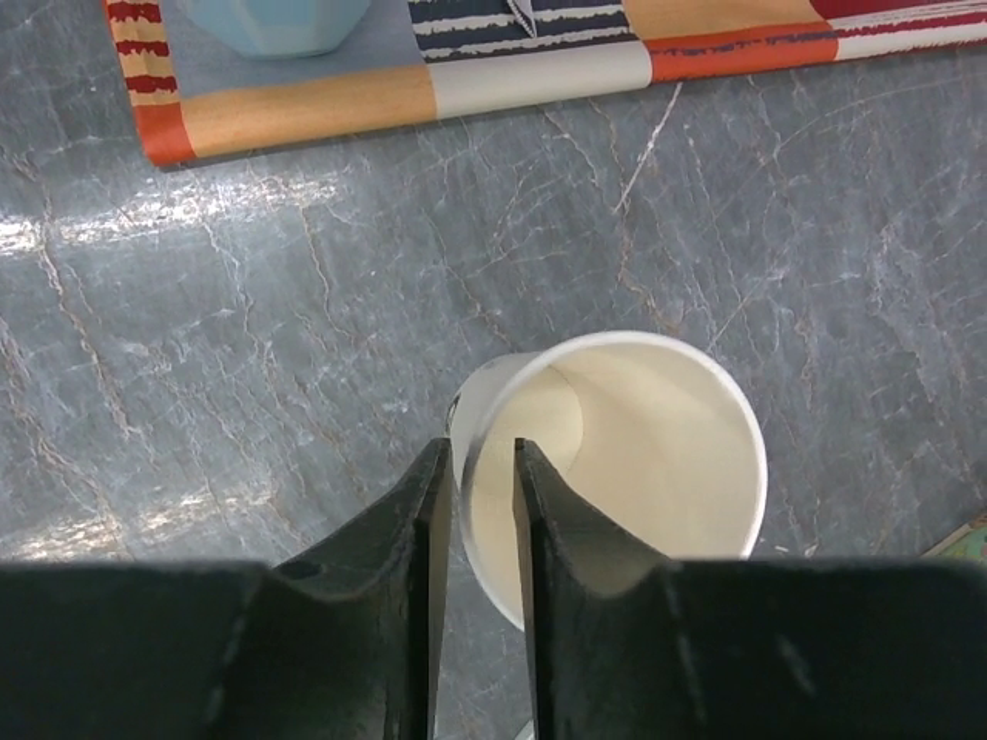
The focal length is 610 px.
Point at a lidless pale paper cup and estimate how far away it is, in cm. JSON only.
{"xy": [617, 463], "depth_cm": 22.0}
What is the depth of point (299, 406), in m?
0.246
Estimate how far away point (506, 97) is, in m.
0.242
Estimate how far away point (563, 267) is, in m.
0.266
